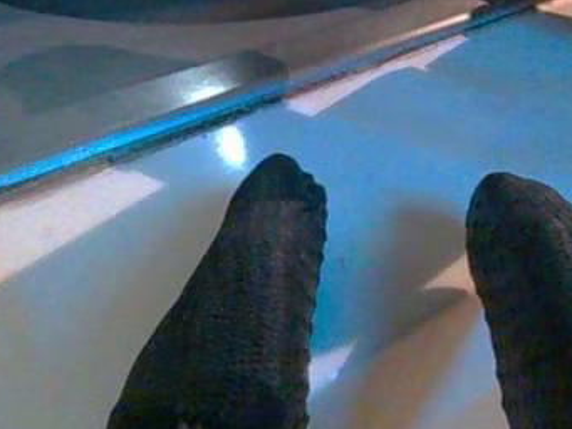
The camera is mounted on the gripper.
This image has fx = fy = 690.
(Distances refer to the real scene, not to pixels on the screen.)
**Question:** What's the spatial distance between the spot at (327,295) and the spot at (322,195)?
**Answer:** 1.8 cm

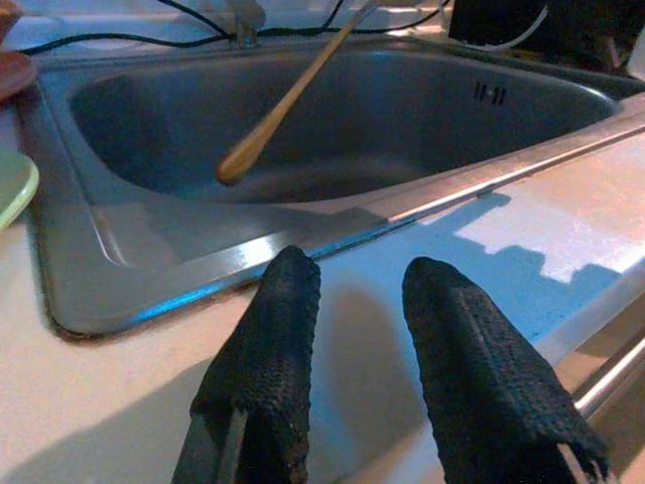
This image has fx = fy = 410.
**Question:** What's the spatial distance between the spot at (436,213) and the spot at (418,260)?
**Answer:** 9.2 cm

